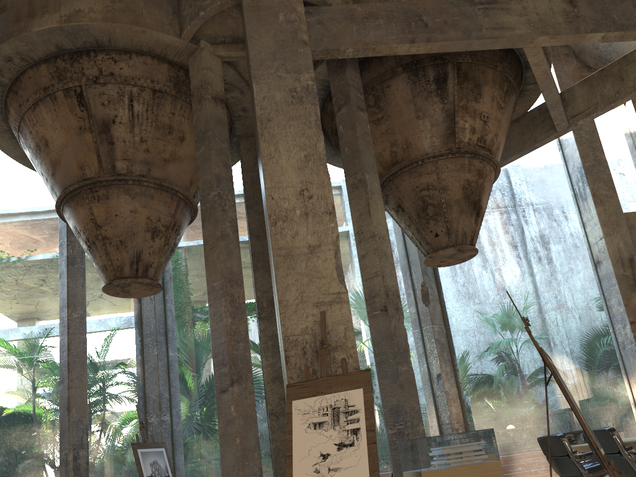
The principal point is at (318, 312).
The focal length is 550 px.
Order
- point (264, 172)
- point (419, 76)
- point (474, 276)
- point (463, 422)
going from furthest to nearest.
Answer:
point (474, 276) → point (463, 422) → point (419, 76) → point (264, 172)

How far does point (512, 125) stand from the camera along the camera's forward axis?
385 inches

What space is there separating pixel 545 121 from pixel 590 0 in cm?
237

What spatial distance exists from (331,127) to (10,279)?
40730 millimetres

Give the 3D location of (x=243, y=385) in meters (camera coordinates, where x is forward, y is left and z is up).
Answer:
(6.04, 0.83, -0.81)

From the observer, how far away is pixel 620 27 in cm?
702

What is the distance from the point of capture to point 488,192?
824cm

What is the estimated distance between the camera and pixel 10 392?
121 ft

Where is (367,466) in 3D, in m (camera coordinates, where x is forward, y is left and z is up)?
(3.75, -0.34, -1.06)

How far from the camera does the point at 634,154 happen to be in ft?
146

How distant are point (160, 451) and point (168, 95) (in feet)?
16.4

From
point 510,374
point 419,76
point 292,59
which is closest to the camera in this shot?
point 292,59

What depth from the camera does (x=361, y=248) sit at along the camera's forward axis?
6.67 m

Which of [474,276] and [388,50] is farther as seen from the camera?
[474,276]

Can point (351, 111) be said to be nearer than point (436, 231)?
Yes

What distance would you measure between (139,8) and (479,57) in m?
4.55

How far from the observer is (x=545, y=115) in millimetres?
9327

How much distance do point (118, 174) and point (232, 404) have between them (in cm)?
357

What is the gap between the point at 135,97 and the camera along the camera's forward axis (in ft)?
23.5

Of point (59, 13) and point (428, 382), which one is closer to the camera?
point (59, 13)

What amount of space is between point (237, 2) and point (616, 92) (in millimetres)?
5944

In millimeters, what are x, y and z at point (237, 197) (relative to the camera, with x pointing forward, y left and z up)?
(45830, 6753, 9613)

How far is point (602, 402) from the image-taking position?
43275mm
